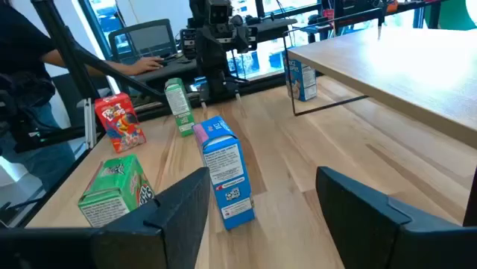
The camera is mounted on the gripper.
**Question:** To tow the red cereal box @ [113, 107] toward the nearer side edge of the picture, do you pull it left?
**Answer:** Yes.

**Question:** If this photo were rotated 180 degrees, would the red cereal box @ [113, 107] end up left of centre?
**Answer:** No.

